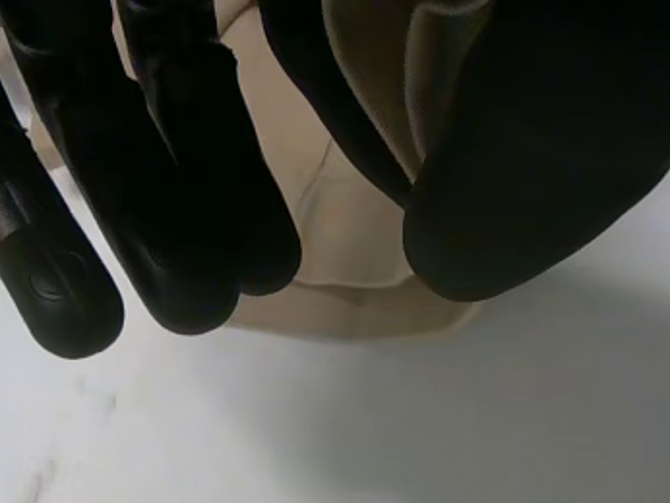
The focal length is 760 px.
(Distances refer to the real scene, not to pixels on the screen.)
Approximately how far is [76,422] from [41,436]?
0.075ft

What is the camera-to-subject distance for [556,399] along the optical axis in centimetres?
18.1

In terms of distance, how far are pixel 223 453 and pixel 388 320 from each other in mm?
68

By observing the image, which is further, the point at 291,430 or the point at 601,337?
the point at 291,430

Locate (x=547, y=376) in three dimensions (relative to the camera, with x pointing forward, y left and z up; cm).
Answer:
(18.5, -5.1, -3.0)

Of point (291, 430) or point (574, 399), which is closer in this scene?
point (574, 399)

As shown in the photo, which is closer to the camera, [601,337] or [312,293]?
[601,337]

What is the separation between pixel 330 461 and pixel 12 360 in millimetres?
187

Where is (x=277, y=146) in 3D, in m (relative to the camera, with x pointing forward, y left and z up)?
(0.276, 0.021, 0.037)

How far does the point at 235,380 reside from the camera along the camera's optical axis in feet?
0.798

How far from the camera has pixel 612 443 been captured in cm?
17.0

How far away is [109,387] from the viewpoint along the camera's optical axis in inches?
11.02

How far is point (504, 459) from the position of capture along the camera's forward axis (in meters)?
0.182

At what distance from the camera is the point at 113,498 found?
0.255 meters

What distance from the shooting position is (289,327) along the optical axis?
23.8 centimetres

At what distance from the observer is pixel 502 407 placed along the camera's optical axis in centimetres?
18.8

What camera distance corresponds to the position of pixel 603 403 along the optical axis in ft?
0.575

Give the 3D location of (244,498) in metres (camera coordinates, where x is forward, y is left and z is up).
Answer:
(0.221, 0.027, -0.074)

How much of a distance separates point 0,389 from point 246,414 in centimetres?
15.3

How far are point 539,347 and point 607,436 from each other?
0.027m
